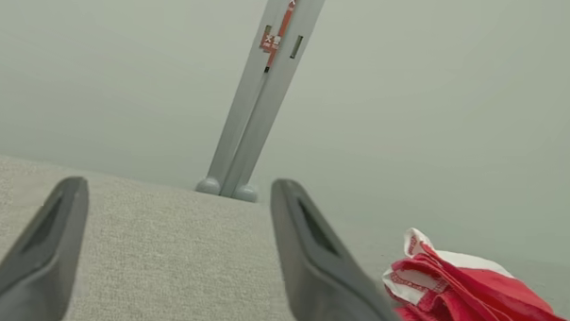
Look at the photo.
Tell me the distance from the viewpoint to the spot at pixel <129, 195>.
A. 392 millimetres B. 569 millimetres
A
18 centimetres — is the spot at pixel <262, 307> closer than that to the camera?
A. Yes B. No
B
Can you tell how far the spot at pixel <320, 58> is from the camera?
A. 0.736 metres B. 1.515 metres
A
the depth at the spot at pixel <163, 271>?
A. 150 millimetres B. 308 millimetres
B
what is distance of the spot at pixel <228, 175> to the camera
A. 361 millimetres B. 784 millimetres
B
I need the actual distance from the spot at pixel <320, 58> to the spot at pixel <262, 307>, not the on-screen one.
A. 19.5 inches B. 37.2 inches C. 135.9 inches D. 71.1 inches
A
